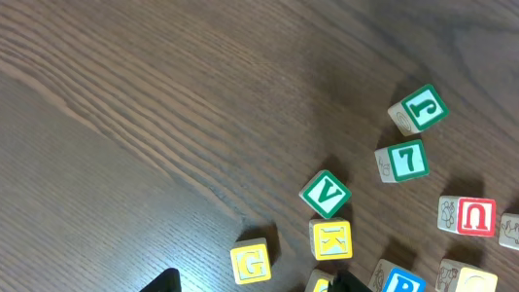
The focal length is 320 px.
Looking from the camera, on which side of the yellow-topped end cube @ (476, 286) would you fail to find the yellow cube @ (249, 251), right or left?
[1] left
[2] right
2
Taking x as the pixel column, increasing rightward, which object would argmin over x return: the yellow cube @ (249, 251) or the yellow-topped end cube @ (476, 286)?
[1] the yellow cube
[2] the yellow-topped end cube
1
